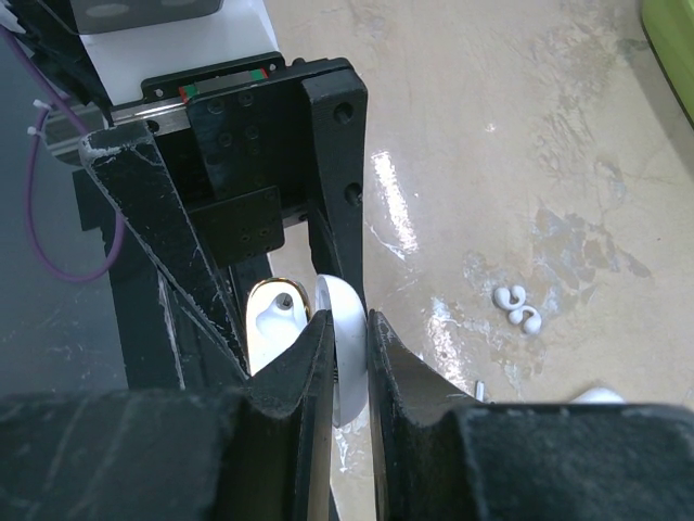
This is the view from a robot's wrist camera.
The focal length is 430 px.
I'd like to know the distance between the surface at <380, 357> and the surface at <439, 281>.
approx 309 millimetres
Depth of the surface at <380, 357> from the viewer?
About 98 millimetres from the camera.
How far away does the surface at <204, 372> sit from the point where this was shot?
The camera is 383 millimetres from the surface at <204, 372>.
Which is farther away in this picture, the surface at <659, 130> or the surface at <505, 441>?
The surface at <659, 130> is further.
